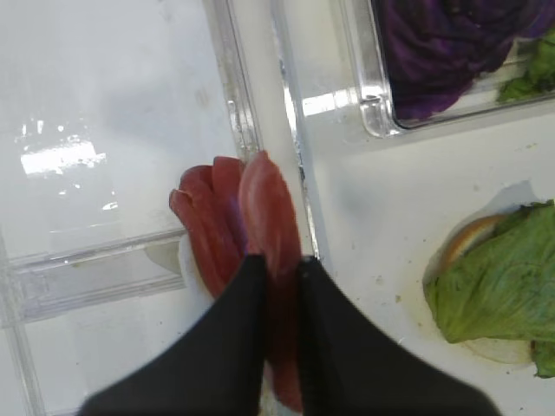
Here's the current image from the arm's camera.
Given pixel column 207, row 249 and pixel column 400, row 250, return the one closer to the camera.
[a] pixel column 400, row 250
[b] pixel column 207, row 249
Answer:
[b]
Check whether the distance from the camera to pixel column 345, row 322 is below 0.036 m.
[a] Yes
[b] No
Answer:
[b]
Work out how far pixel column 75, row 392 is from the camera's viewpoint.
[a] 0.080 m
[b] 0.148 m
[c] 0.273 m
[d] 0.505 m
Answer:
[c]
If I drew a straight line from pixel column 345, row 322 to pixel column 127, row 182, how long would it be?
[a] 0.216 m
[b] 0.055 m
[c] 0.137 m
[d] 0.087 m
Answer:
[a]
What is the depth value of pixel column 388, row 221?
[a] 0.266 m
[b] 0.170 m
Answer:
[a]
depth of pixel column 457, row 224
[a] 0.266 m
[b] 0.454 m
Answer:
[a]
